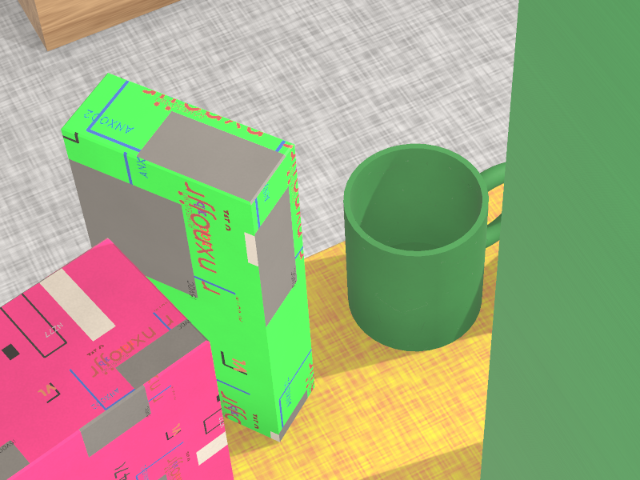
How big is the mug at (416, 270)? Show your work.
Real size ≈ 10.3 cm
Opposite edges: (410, 350), (427, 144)
Size in pixels = √((427 − 410)² + (350 − 144)²) = 207 px
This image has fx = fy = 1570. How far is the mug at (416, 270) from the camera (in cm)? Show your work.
Distance = focal length × real size ÷ size in pixels = 1570 × 10.3 ÷ 207 = 78.1 cm
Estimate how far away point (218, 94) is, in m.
2.060
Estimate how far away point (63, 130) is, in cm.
63.7
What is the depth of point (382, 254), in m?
0.725
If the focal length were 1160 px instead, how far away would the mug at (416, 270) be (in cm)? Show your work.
Distance = focal length × real size ÷ size in pixels = 1160 × 10.3 ÷ 207 = 57.7 cm
